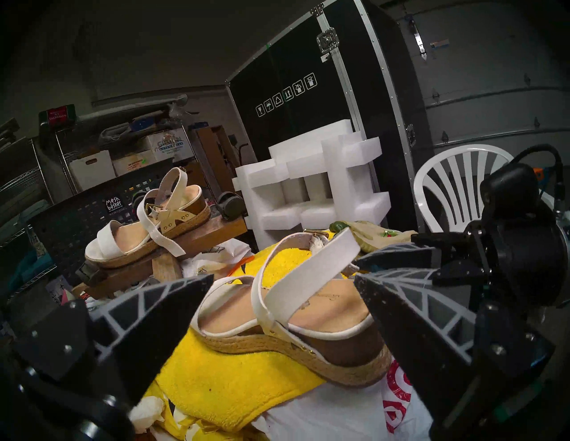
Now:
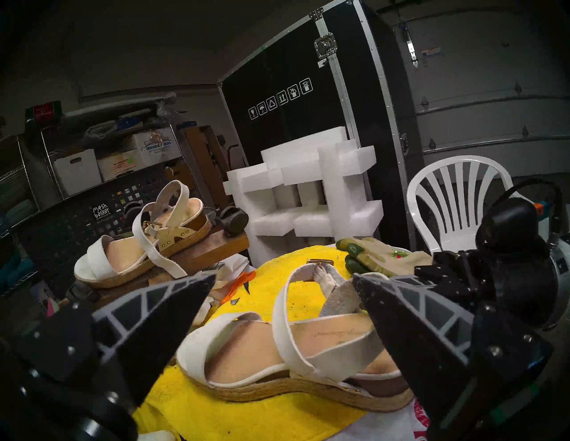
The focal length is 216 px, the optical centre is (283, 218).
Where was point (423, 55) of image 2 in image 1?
[432, 47]
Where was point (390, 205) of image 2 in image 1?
[397, 197]
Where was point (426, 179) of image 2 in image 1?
[433, 169]
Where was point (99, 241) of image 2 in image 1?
[108, 225]
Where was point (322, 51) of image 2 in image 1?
[324, 46]
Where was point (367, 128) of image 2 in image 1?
[371, 119]
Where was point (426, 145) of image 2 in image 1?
[438, 138]
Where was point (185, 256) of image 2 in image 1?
[185, 239]
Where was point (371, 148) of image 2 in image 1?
[376, 139]
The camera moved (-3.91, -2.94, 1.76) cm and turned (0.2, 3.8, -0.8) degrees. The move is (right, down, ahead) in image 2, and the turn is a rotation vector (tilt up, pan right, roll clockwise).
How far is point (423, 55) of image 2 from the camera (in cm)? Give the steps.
Same point in image 1: (432, 47)
Lens distortion: too large to triangulate
Estimated depth ≈ 211.6 cm
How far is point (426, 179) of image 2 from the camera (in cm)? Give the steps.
Same point in image 1: (433, 169)
Lens distortion: too large to triangulate
Estimated depth ≈ 95.8 cm
